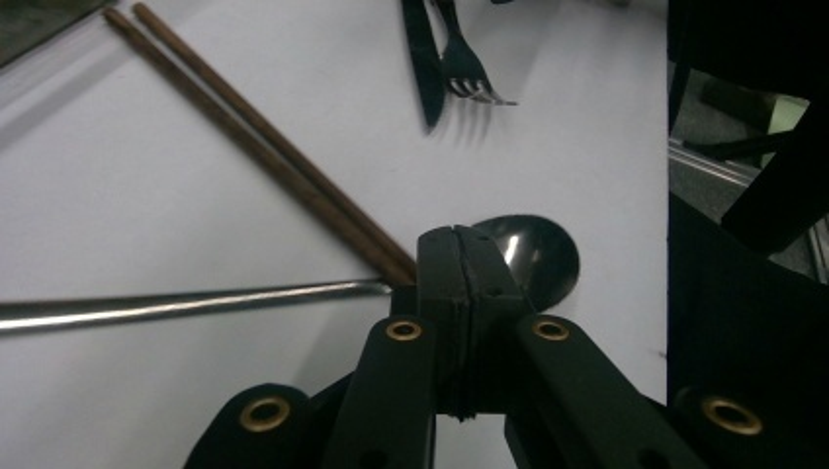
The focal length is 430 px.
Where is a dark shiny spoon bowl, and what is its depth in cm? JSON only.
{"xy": [532, 253], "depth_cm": 12.1}
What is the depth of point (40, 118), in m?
0.154
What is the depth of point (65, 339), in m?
0.116
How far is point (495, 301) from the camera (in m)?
0.076
